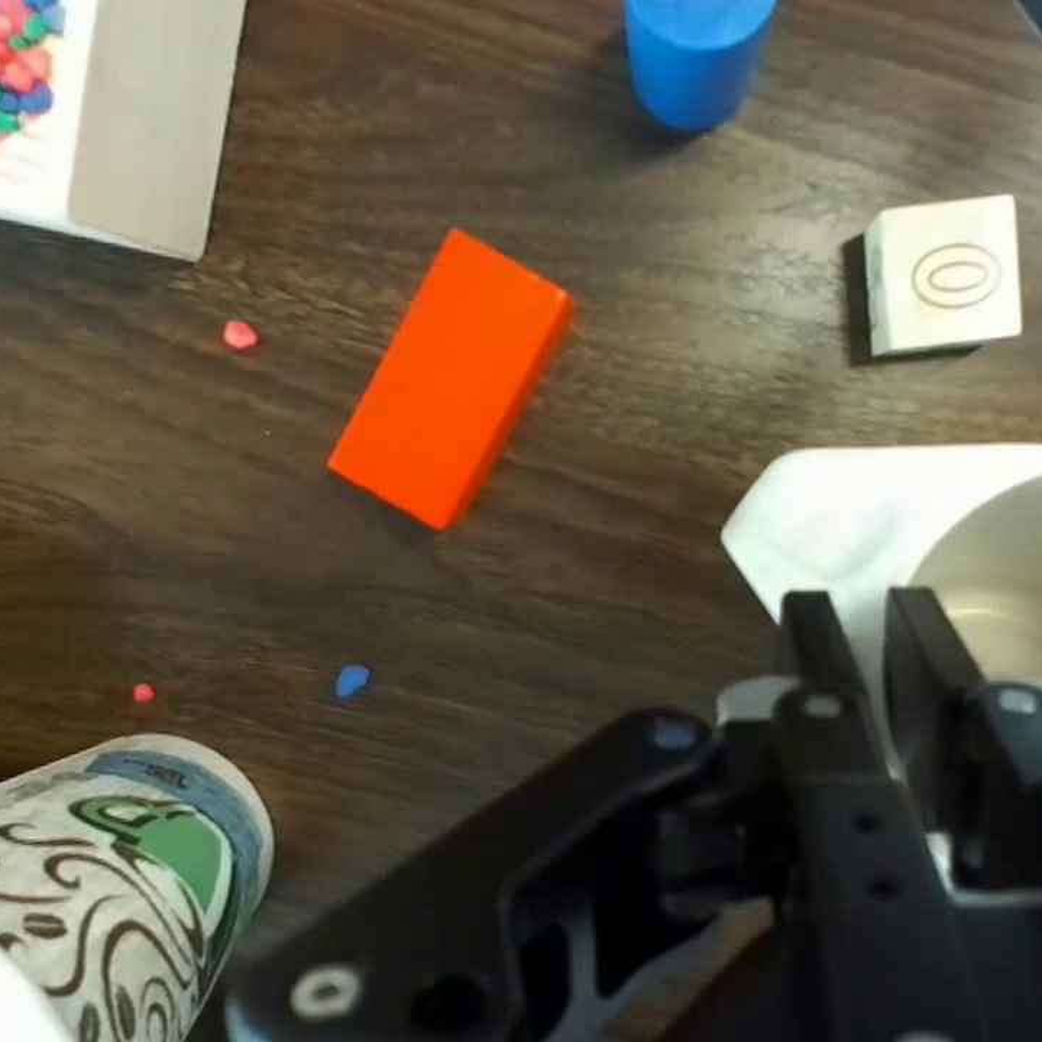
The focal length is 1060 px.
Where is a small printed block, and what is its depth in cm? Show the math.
Position in the image: (938, 243)
Edge pixels: (867, 283), (1017, 268)
Apparent size = sqrt((1017 - 867)^2 + (283 - 268)^2) = 151 px
Actual size: about 3.2 cm
Depth = focal length * actual size / apparent size = 1060 * 3.2 / 151 = 22.5 cm
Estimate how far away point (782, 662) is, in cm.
16.1
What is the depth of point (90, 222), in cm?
20.3
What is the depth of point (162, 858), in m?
0.213
